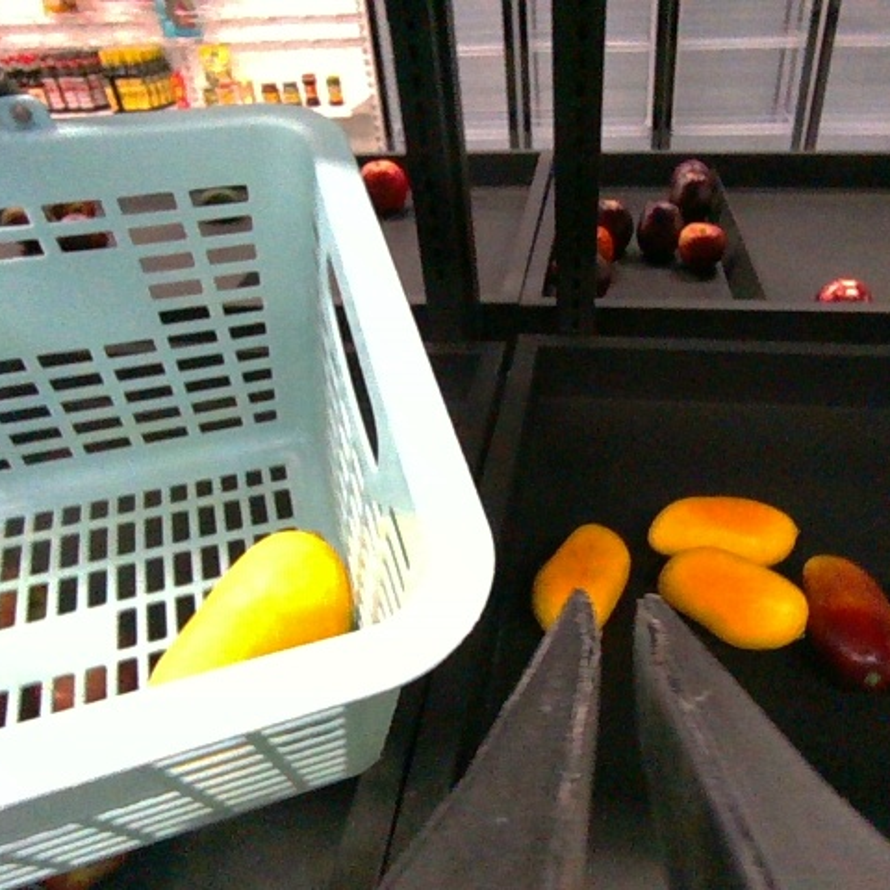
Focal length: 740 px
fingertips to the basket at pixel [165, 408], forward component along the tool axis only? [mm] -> 287 millimetres
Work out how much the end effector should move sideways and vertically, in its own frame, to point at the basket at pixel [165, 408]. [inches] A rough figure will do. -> left 9 inches, down 4 inches
